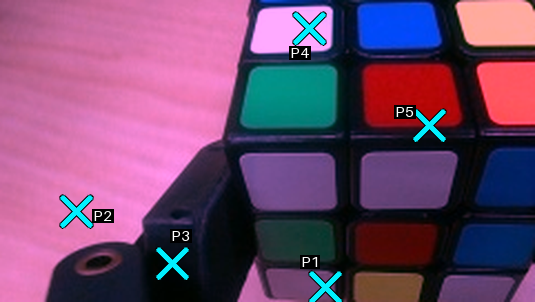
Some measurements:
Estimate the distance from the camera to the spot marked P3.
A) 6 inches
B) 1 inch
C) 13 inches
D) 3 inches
D
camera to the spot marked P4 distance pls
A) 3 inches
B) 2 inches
A
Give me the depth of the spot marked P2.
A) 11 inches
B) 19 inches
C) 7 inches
C
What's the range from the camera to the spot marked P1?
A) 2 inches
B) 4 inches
B
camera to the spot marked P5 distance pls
3 inches
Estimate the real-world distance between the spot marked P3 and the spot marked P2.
4 inches
